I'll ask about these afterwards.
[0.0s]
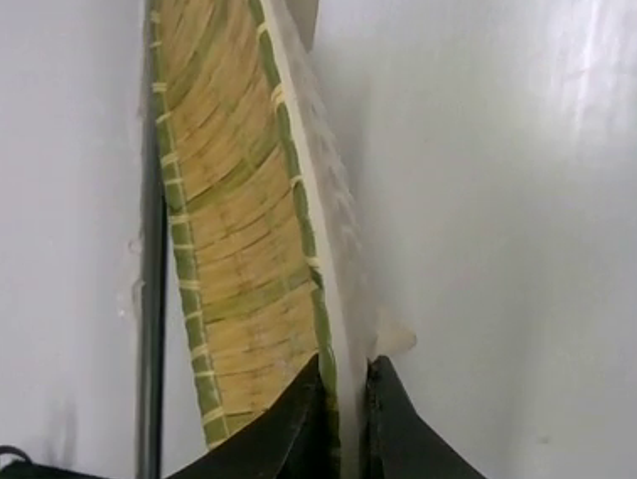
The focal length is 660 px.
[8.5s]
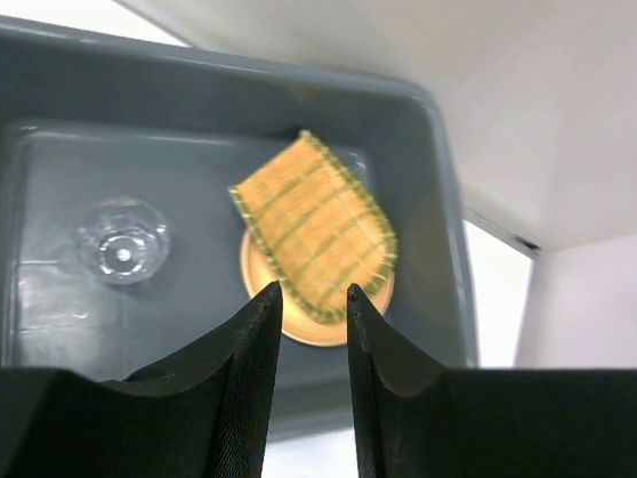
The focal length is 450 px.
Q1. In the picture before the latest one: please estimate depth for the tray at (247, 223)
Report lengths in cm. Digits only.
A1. 18.4

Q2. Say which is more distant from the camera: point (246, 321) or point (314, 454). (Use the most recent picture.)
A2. point (314, 454)

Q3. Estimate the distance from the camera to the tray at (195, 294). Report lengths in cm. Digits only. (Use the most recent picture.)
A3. 52.5

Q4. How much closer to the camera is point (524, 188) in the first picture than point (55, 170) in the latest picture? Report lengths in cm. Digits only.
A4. 21.0

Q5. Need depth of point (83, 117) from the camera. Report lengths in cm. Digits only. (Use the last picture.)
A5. 50.4

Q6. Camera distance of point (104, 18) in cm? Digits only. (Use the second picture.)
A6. 55.4

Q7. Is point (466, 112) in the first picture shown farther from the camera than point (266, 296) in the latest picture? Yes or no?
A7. yes

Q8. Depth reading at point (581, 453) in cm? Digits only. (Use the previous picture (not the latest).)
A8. 28.5

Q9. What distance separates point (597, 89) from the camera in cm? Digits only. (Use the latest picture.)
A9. 43.4

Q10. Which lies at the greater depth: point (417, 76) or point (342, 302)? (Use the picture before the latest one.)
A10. point (417, 76)

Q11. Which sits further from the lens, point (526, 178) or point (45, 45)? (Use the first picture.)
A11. point (45, 45)

